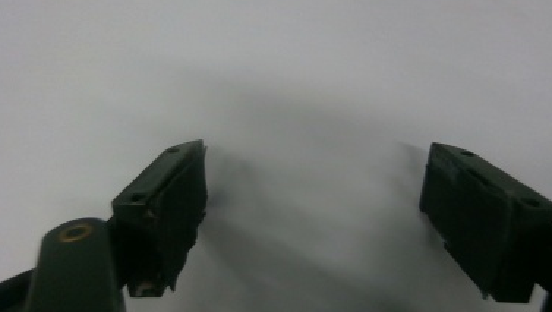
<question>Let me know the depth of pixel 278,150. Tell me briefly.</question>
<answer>Pixel 278,150 is at a depth of 13.6 centimeters.</answer>
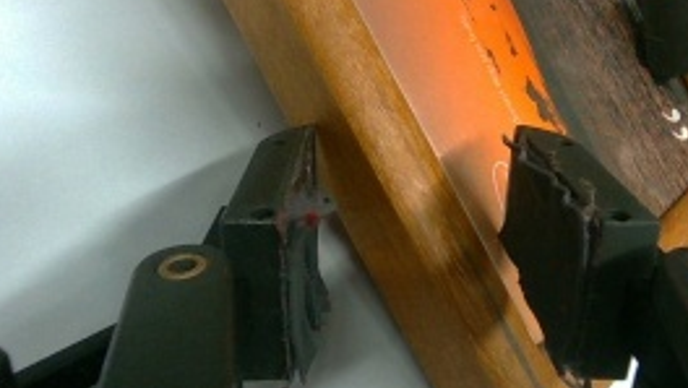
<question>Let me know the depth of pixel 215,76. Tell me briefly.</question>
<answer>Pixel 215,76 is at a depth of 13.2 centimeters.</answer>
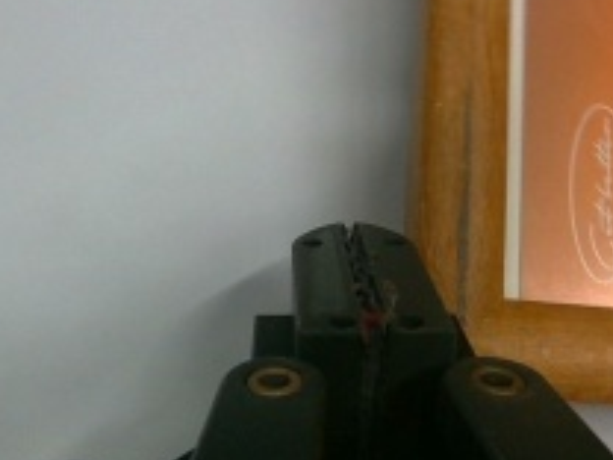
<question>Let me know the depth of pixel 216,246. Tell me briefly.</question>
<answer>Pixel 216,246 is at a depth of 13.5 centimeters.</answer>
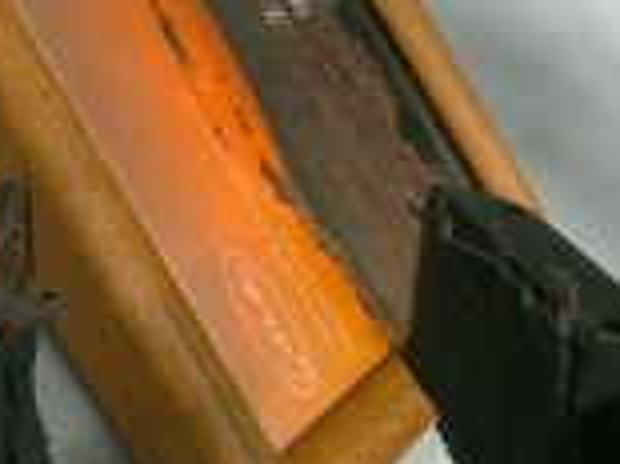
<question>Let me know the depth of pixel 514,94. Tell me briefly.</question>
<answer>Pixel 514,94 is at a depth of 29.4 centimeters.</answer>
